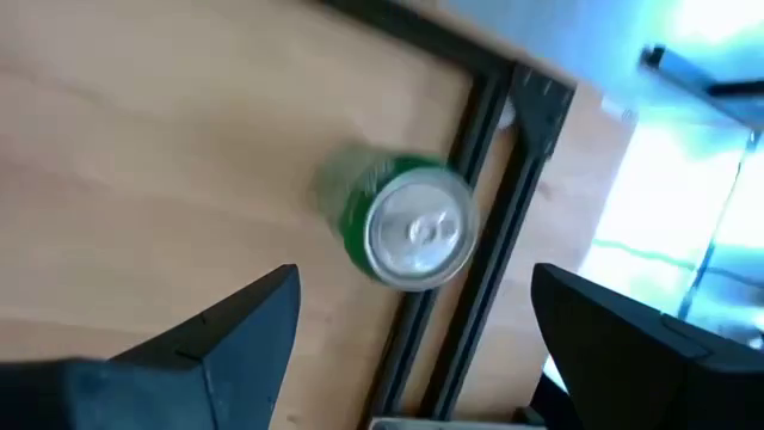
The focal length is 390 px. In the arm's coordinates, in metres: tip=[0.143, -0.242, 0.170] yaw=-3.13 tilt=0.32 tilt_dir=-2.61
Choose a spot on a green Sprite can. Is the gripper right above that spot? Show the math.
Green Sprite can: at (396, 207)
Spot straight below the gripper: (367, 230)
Error right in the image ≈ 0.014 m
Error up in the image ≈ 0.009 m
Image right, in the arm's axes = (cos(yaw), sin(yaw)) = (cos(-3.13), sin(-3.13)) = (-1.000, -0.012)
Image up, in the arm's axes = (-sin(yaw), cos(yaw)) = (0.012, -1.000)
Move = error right × image right + error up × image up = 0.014 × (-1.000, -0.012) + 0.009 × (0.012, -1.000) = (-0.014, -0.009) m
Target = tip + move = (0.143, -0.242) + (-0.014, -0.009) = (0.129, -0.251) m
Distance to move = √((-0.014)² + (-0.009)²) = 0.017 m
Lined up (within 0.02 m)? 0.017 < 0.02, so yes
